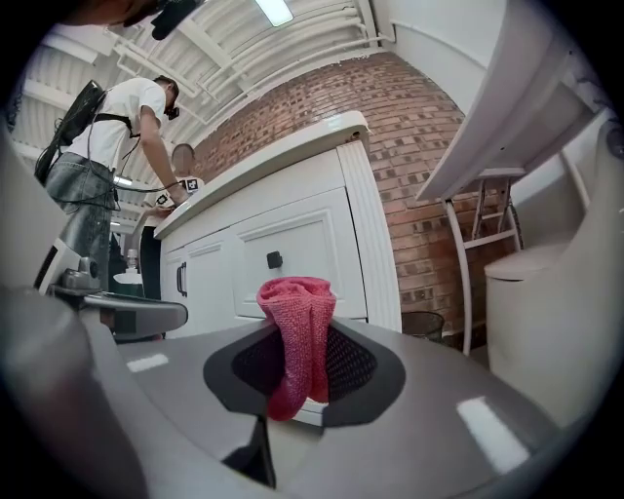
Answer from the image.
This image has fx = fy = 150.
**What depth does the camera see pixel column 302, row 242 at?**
Its depth is about 268 mm.

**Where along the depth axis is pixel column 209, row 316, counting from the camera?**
Around 359 mm.

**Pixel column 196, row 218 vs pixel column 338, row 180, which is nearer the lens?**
Pixel column 338, row 180, I think.

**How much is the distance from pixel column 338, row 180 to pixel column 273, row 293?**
My estimate is 231 mm.

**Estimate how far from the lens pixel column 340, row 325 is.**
I'd say 81 mm.

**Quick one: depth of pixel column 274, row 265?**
The camera is 268 mm from pixel column 274, row 265.

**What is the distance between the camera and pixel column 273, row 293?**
89 mm, roughly.

